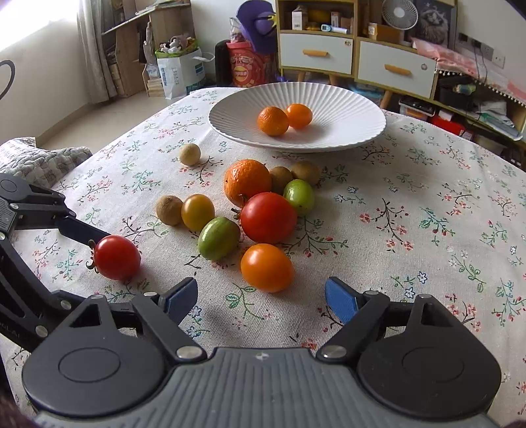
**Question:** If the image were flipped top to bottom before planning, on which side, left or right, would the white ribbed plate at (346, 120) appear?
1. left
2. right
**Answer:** 2.

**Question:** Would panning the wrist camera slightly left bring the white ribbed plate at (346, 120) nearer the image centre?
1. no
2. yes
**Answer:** 1.

